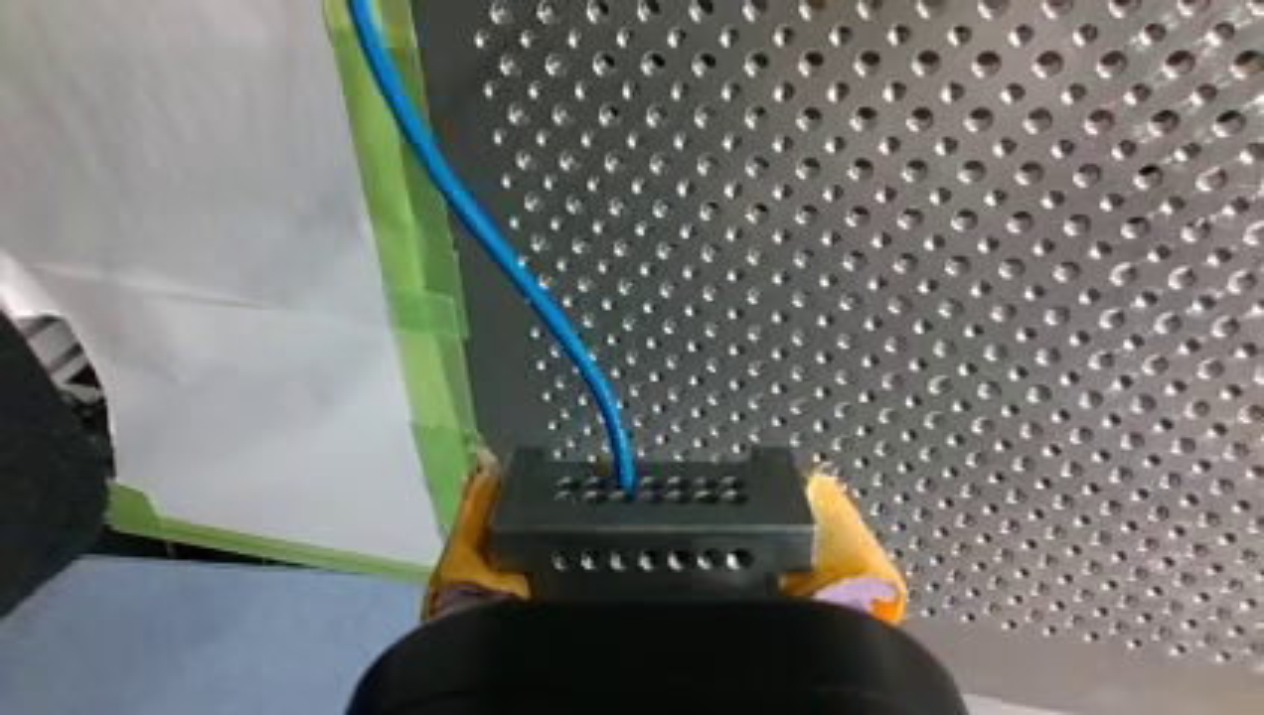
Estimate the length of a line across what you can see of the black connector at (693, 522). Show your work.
Real span ≈ 4.0 cm
Edges: (490, 522), (812, 522)
Span in the image = 812 − 490 = 322 px
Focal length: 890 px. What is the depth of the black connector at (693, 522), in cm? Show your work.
Distance = focal length × real span ÷ span in the image = 890 × 4.0 ÷ 322 = 11.1 cm
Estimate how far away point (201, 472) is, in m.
0.61
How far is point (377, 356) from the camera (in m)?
0.49
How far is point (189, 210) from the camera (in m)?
0.47
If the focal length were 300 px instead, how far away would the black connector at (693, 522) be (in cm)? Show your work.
Distance = focal length × real span ÷ span in the image = 300 × 4.0 ÷ 322 = 3.7 cm
